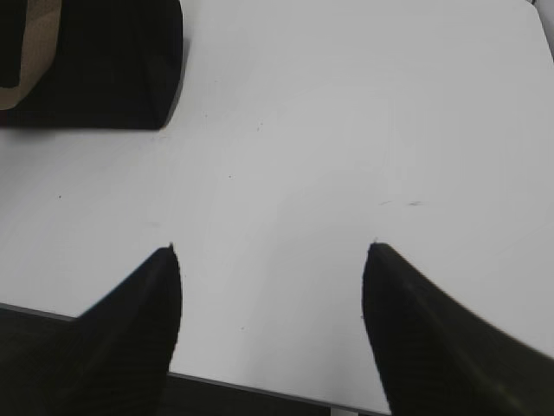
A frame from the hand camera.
- From the viewpoint of someone looking out from the camera, is the black bag near (113, 65) on their left or right?
= left
- If the black bag near (113, 65) slid sideways at a constant speed, which way, right or left, would get it out of the photo later?
= right
